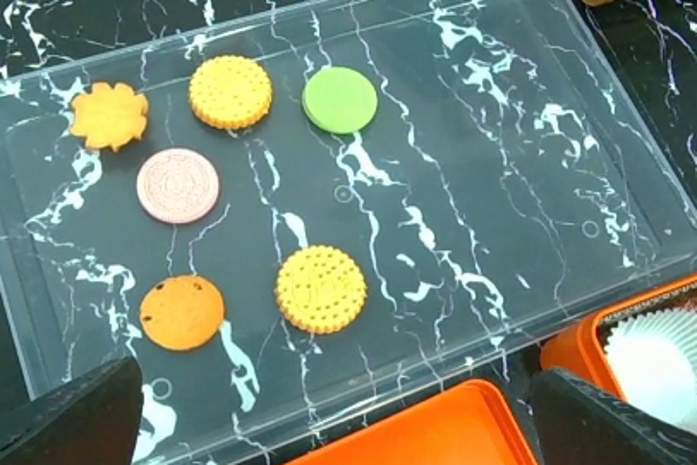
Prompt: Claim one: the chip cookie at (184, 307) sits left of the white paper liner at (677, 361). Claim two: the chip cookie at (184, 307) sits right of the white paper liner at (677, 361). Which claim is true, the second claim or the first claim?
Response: the first claim

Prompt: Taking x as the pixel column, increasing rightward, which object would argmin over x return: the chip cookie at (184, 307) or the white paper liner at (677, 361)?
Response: the chip cookie

